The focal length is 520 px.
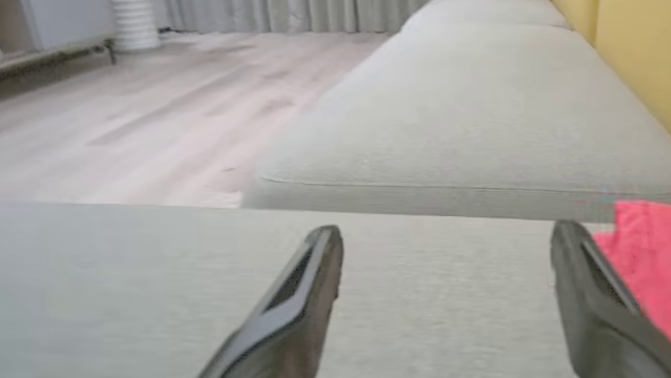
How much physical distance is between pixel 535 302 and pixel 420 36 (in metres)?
1.066

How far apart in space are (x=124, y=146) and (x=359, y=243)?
63.03 inches

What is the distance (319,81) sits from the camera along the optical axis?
2.409 meters

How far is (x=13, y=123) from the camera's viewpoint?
216.5 cm

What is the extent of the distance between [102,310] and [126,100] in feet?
7.123

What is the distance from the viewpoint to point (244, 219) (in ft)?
1.460

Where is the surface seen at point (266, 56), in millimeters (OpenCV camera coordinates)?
(-370, -736, 3027)

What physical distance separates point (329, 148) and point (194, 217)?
22.9 cm

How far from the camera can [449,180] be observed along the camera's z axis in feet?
1.814

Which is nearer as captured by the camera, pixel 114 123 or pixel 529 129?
pixel 529 129

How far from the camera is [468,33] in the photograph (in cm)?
122.6

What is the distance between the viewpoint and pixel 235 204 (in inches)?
53.78

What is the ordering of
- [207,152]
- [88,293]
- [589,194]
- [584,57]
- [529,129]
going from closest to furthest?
[88,293], [589,194], [529,129], [584,57], [207,152]

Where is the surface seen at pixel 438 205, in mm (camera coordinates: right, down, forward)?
(108, 17, 541)

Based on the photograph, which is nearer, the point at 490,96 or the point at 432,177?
the point at 432,177

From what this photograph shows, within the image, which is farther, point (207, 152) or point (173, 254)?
point (207, 152)

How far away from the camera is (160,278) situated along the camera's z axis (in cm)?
36.3

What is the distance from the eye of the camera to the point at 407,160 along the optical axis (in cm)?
59.4

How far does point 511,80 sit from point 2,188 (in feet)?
4.686

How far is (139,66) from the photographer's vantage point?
2.925 m

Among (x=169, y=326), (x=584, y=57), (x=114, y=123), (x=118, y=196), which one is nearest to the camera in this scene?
(x=169, y=326)

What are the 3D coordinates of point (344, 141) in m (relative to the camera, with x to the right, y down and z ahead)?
(0.013, -0.058, 0.649)

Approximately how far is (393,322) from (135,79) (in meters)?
2.663
